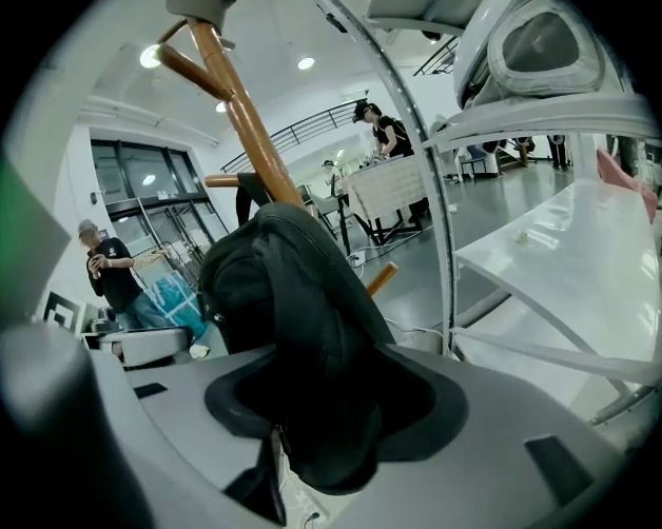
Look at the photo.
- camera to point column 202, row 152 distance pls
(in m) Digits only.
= 3.693
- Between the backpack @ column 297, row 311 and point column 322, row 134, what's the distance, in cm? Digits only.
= 614.0
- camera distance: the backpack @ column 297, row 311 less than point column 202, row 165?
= yep
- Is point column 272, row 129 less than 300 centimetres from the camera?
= nope
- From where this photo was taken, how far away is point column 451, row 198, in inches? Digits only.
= 78.3
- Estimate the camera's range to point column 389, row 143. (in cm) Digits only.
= 138.6
